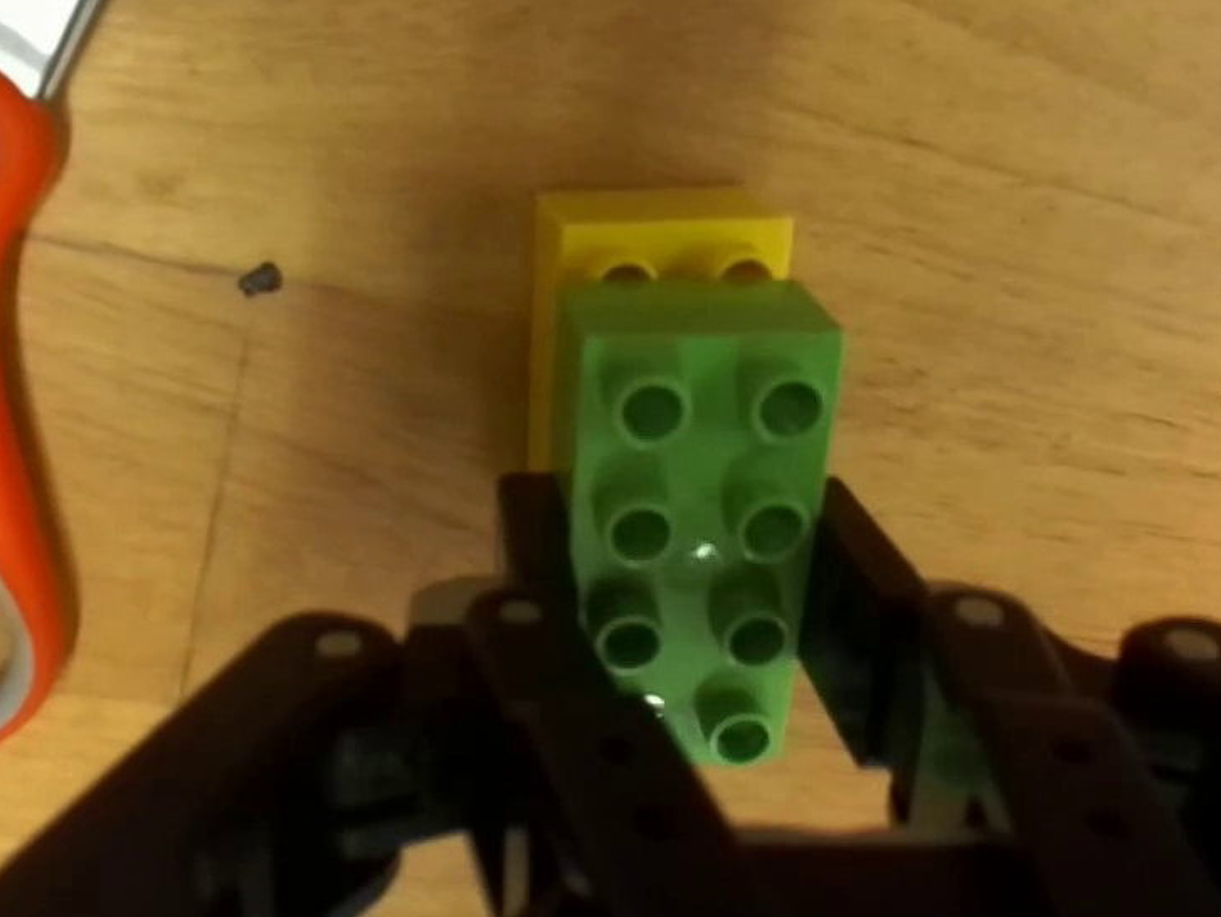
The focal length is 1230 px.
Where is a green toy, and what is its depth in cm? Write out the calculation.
Position in the image: (692, 455)
Edge pixels: (570, 512), (813, 525)
Span in pixels = √((813 − 570)² + (525 − 512)²) = 243 px
Real span ≈ 3.0 cm
Depth = focal length × real span / span in pixels = 1230 × 3.0 / 243 = 15.2 cm
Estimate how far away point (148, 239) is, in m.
0.176
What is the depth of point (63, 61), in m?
0.159
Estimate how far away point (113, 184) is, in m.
0.172
